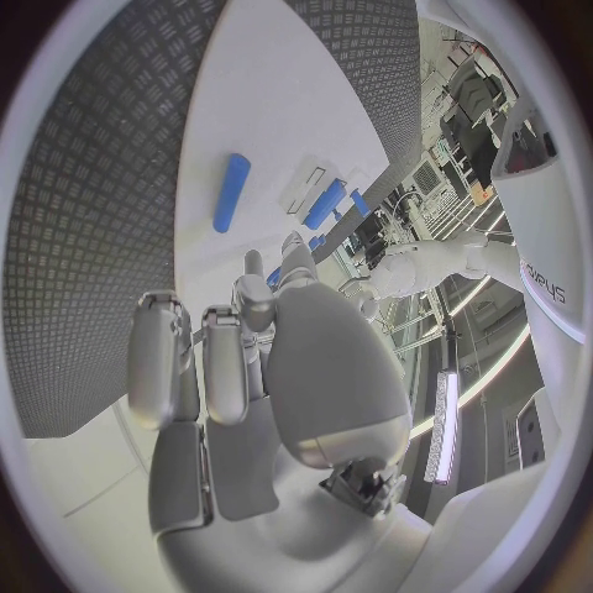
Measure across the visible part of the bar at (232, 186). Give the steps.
True span ≈ 4.9 cm
Endpoints: (219, 232), (242, 154)
Span in pixels = √((242 - 219)² + (232 - 154)²) = 81 px
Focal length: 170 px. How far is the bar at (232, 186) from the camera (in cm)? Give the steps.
Depth = focal length · true span / span in pixels = 170 · 4.9 / 81 = 10.3 cm
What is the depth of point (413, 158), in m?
0.378
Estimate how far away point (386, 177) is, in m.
0.366
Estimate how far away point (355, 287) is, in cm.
45.2
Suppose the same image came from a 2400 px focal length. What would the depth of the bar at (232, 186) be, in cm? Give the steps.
Depth = focal length · true span / span in pixels = 2400 · 4.9 / 81 = 145.2 cm
